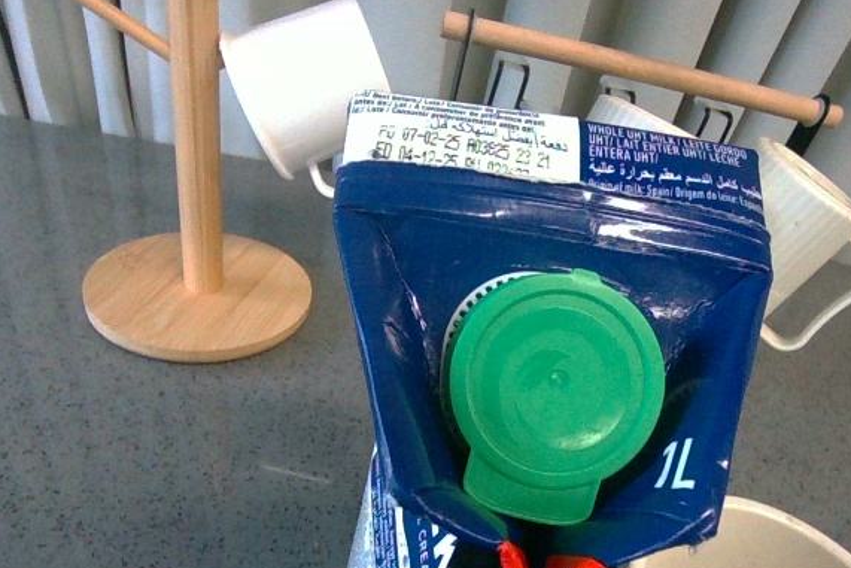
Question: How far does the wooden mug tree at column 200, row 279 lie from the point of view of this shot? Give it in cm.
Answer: 34.5 centimeters

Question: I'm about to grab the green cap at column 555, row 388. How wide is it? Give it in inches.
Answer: 1.1 inches

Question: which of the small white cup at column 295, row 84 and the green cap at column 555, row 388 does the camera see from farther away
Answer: the small white cup

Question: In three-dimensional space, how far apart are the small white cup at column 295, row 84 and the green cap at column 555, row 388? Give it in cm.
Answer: 24.6 centimeters

